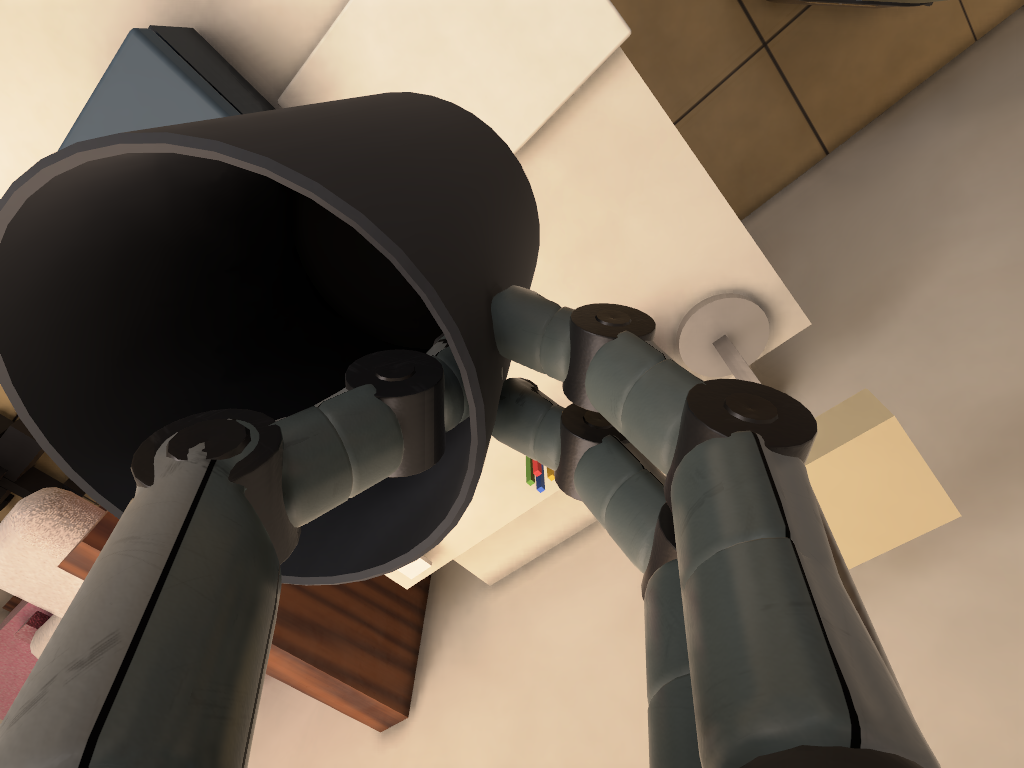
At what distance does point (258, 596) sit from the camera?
0.066 meters

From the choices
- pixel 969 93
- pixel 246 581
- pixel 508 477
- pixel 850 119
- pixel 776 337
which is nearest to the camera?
pixel 246 581

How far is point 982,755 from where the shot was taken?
47.6cm

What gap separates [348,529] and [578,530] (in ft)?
3.095

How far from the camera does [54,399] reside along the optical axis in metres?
0.121

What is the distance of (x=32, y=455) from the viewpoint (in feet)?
5.483

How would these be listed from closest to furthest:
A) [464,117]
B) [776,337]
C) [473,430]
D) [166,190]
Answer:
1. [473,430]
2. [166,190]
3. [464,117]
4. [776,337]

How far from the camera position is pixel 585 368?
0.102 meters

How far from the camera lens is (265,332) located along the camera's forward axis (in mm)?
192

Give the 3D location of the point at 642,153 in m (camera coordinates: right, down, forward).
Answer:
(0.151, -0.267, 0.638)

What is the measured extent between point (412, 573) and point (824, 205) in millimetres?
1126

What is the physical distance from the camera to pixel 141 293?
14.3 cm

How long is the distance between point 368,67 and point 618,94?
0.887 ft

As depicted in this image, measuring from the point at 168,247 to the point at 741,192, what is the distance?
1440 millimetres

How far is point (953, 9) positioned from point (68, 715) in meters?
1.684

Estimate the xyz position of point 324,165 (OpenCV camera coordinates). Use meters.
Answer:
(-0.031, -0.036, 0.091)

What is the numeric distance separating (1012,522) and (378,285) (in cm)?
69.6

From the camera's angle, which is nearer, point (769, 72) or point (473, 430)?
point (473, 430)

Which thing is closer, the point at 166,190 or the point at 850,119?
the point at 166,190

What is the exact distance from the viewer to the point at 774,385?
93.6 centimetres

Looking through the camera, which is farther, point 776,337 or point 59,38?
point 776,337

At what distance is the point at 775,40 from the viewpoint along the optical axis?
1189 mm

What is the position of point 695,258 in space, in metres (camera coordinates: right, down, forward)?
(0.234, -0.160, 0.703)
